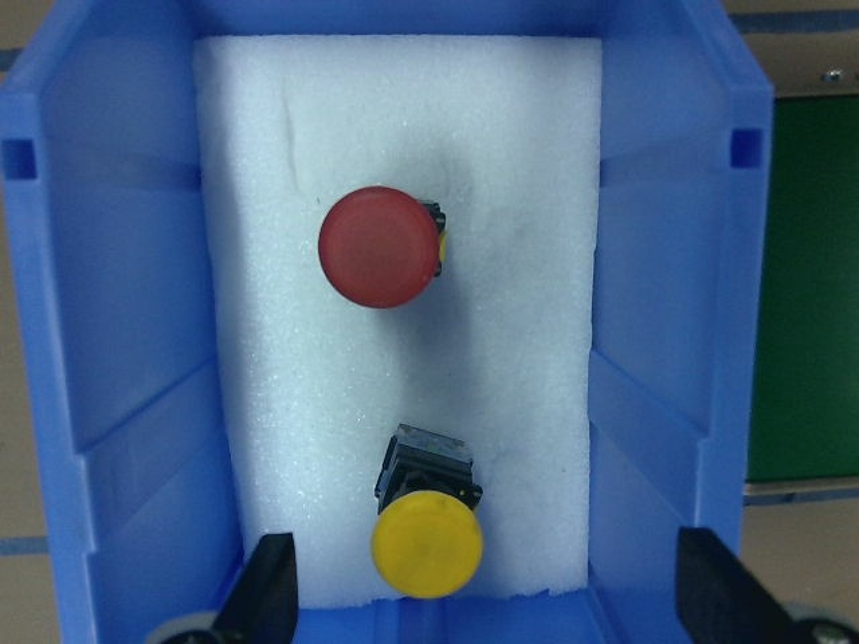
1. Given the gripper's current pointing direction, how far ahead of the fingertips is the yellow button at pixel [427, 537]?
0.047 metres.
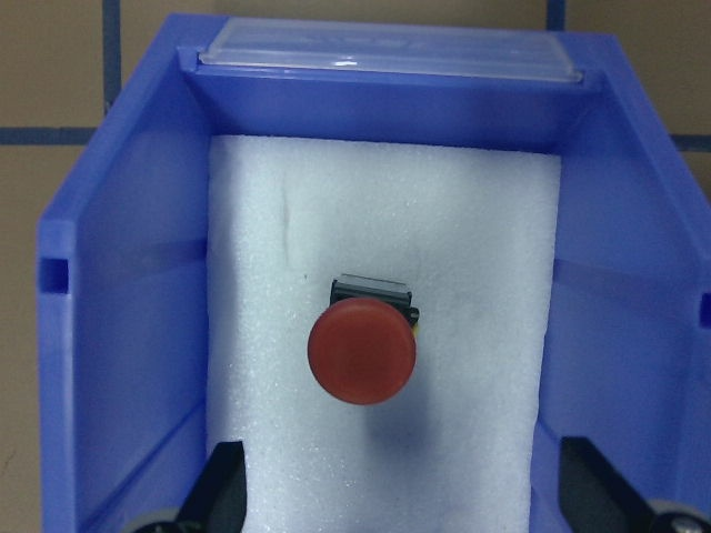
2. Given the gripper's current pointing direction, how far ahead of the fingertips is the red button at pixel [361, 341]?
0.020 metres.
